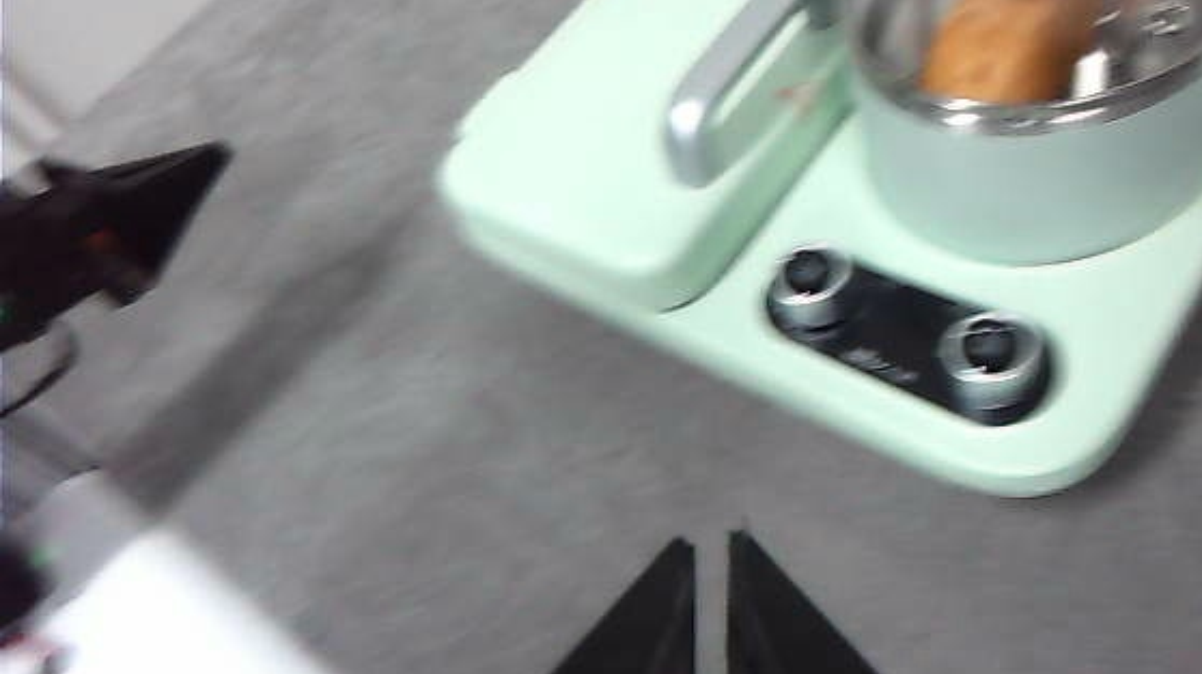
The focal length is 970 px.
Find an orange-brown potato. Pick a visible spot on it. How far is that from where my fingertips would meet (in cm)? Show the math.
Where the fingertips would meet: at (714, 569), depth ≈ 12.3 cm
Orange-brown potato: at (1013, 37), depth ≈ 37.4 cm
Forward = object depth - fingertip depth = 37.4 - 12.3 = 25.1 cm
Right of the fingertips ≈ 11.7 cm
Down from the fingertips ≈ -14.5 cm
Straight-line distance = √(forward² + right² + down²) = √(25.1² + 11.7² + (-14.5)²) = 31.3 cm
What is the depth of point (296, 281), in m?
0.619
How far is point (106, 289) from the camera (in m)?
0.475
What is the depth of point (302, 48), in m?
0.769
